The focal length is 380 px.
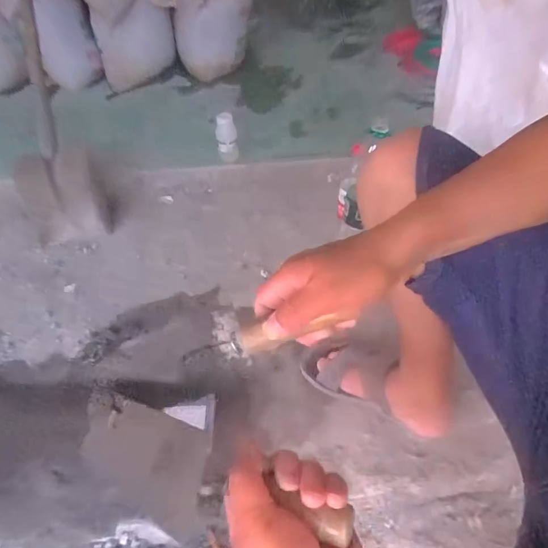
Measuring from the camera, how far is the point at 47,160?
901 millimetres

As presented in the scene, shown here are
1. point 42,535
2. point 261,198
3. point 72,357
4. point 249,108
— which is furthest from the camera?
point 249,108

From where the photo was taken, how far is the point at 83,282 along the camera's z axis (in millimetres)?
898

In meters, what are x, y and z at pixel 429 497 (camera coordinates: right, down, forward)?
(0.247, 0.354, 0.603)

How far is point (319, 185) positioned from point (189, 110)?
683 mm

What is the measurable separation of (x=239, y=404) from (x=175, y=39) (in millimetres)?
1475

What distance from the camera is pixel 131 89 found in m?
1.425

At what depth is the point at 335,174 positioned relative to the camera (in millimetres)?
1115

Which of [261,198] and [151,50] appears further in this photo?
[151,50]

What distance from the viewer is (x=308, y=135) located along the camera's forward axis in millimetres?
1394

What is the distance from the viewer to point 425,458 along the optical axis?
24.89 inches

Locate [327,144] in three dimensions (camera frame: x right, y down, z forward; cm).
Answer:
(20.3, -48.9, 144.3)

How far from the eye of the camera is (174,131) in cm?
153.3

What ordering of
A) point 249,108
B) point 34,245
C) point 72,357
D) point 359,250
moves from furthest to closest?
point 249,108 > point 34,245 > point 72,357 > point 359,250

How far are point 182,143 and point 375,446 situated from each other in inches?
53.01

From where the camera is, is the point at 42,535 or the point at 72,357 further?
the point at 72,357

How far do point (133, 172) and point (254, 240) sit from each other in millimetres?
393

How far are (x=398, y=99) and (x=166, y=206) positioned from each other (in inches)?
37.07

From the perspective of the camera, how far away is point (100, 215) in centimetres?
98.5

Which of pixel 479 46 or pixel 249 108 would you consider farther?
pixel 249 108

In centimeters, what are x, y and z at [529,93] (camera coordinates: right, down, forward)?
(44.6, -31.6, 66.5)

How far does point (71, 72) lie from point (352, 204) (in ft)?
3.821

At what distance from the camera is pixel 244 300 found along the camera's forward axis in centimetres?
84.1
